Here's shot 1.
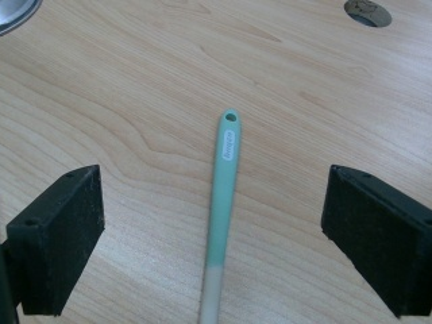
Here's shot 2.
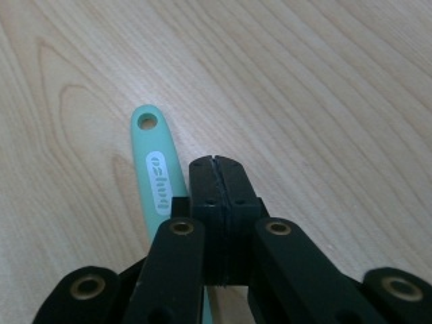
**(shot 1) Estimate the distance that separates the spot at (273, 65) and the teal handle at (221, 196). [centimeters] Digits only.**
13.5

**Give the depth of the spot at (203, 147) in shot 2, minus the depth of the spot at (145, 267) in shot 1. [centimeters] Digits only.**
-2.9

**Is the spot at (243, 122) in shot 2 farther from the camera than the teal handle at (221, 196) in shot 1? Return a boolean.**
false

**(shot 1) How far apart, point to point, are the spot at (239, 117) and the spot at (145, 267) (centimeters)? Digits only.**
11.5

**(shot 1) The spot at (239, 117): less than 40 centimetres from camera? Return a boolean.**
true

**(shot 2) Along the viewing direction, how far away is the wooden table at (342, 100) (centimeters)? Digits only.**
13.2

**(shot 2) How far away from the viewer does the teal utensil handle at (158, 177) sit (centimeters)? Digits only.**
10.7

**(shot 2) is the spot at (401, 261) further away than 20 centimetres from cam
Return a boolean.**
false

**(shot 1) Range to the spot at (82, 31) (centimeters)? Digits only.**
23.4

